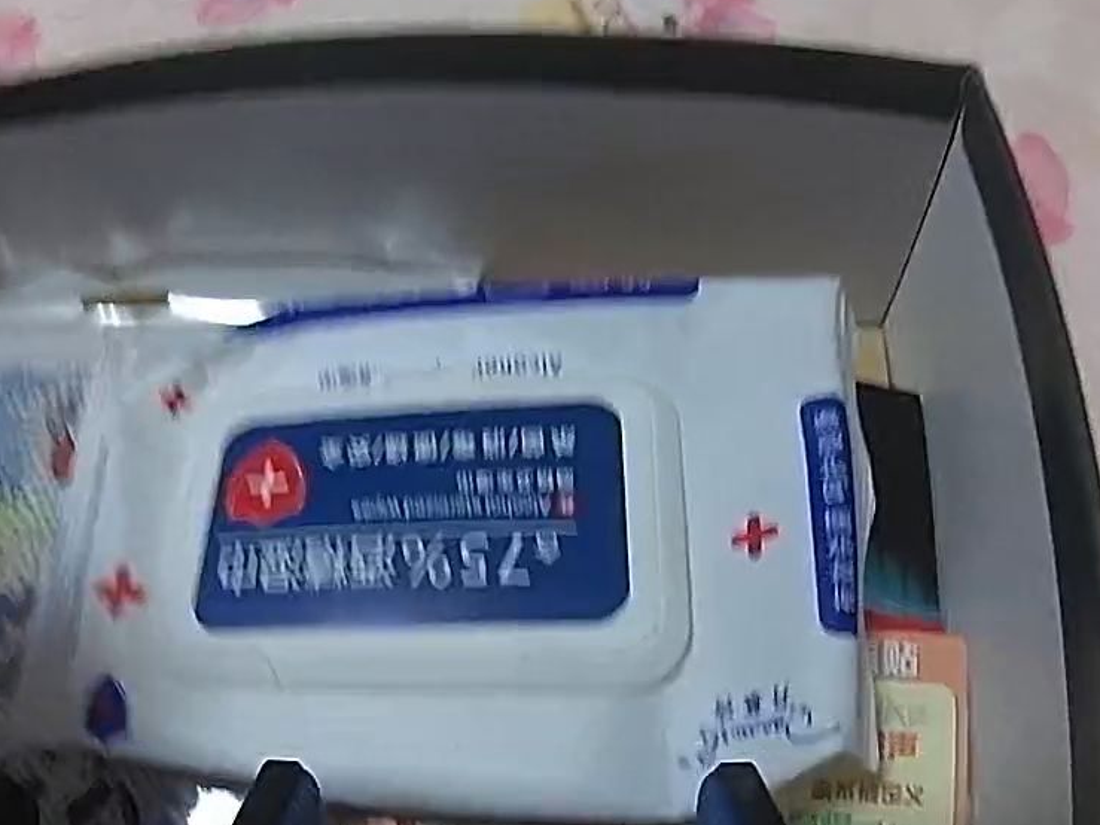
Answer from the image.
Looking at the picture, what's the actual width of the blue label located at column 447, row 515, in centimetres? 4.0 centimetres.
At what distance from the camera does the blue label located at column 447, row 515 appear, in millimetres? 161 millimetres.
